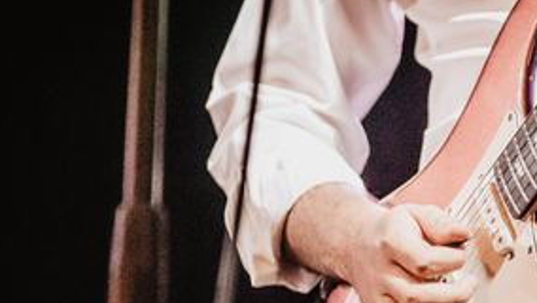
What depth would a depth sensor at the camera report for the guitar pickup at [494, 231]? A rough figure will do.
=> about 79 centimeters
